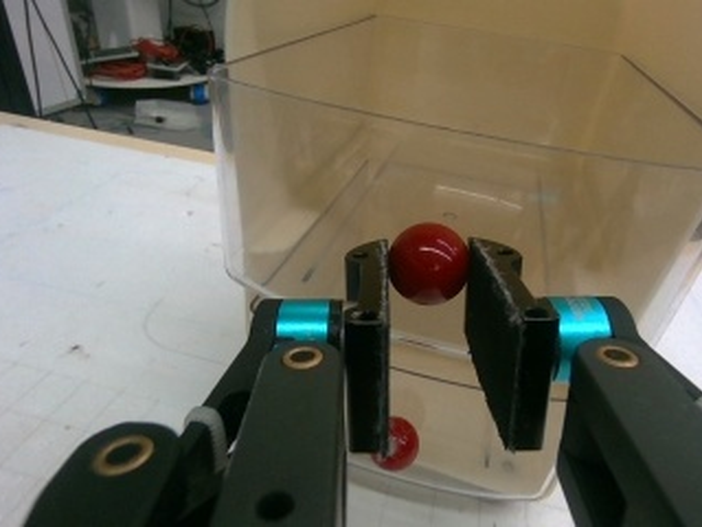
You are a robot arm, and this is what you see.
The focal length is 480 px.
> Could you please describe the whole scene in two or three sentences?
A black two-fingered gripper with shiny turquoise parts holds a glossy red ball in front of a large clear plastic bin. The bin stands on a white surface, and another round red shape shows lower down between the jaws. In the background there is a cluttered area with what look like orange cables and assorted equipment.
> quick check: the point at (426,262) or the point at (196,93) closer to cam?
point at (426,262)
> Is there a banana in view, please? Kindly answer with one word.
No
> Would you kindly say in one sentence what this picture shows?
The picture shows a black gripper holding a shiny red ball near a transparent plastic bin on a white surface.
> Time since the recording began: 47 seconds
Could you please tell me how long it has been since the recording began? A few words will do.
47 seconds
